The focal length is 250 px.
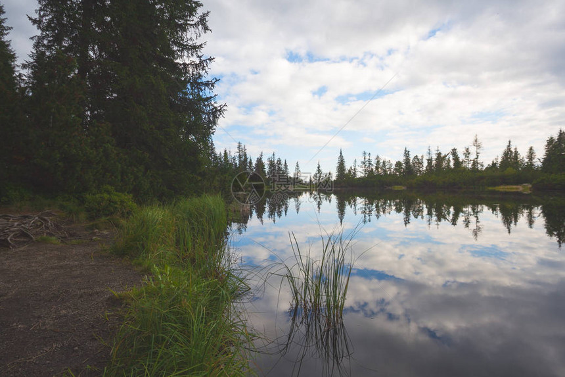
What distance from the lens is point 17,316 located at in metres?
2.46

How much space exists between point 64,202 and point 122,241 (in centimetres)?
457

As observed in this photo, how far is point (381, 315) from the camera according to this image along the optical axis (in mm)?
3883

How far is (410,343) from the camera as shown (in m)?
3.21

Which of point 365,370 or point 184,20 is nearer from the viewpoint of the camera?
point 365,370

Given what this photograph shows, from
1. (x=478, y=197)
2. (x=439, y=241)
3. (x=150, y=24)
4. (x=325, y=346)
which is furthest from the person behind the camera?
(x=478, y=197)

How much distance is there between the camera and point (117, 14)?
30.7ft

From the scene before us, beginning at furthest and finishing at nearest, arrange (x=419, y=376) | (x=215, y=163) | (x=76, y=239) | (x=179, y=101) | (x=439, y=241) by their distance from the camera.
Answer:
(x=215, y=163), (x=179, y=101), (x=439, y=241), (x=76, y=239), (x=419, y=376)

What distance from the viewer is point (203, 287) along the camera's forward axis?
3281mm

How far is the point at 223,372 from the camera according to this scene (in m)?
2.00

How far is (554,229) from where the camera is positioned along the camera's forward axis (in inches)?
382

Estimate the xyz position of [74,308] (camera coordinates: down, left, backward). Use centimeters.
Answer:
(128, 223, -270)

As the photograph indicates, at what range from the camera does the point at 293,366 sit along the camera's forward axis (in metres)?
2.78

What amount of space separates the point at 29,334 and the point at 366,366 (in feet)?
10.8

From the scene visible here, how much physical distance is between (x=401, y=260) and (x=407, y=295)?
2235 millimetres

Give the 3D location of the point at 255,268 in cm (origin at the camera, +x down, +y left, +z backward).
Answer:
(179, 60, -565)

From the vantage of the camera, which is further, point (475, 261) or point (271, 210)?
point (271, 210)

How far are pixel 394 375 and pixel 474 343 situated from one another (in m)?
1.31

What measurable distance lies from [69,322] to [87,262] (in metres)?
2.23

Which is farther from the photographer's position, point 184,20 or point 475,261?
point 184,20

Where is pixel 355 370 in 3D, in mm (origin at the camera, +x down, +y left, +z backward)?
(1991, -797, -2762)

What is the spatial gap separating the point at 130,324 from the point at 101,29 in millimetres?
12251

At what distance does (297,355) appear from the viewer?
2969mm
